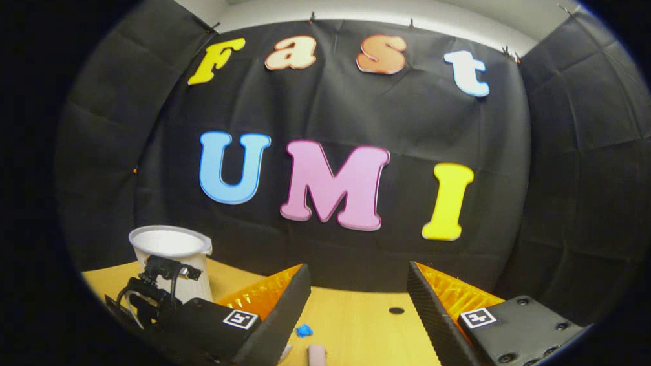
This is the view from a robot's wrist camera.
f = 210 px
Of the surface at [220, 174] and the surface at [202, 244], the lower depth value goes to the surface at [202, 244].
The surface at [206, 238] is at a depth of 19 in.
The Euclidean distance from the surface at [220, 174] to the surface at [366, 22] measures 37 in.
